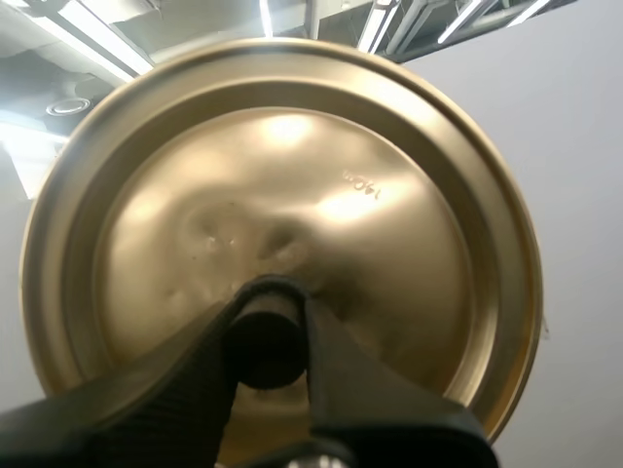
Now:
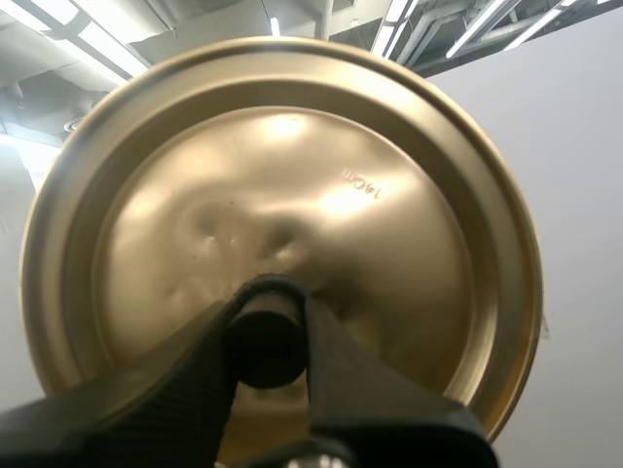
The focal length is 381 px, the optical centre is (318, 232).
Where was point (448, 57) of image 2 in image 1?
[440, 42]
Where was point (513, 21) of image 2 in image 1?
[505, 7]
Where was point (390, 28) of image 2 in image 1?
[382, 12]
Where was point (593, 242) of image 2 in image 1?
[581, 229]
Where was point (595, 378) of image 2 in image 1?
[579, 362]
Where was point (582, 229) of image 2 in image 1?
[571, 216]
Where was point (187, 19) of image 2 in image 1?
out of view
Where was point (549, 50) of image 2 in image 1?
[543, 34]
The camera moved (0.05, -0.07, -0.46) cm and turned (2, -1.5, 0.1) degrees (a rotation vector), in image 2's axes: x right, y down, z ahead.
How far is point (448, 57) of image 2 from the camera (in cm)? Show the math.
In image 1: (440, 42)
Lens distortion: small
Without the rotation = (440, 42) rotated by (-2, 1.5, -0.1) degrees = (449, 57)
Shift in x = 449 - 448 = 1 px, too small to triangulate
Estimated depth ≈ 299.6 cm
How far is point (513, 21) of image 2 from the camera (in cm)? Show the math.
In image 1: (505, 7)
Lens distortion: small
Without the rotation = (505, 7) rotated by (-2, 1.5, -0.1) degrees = (513, 21)
Shift in x = 513 - 513 = 0 px, too small to triangulate
Estimated depth ≈ 285.2 cm
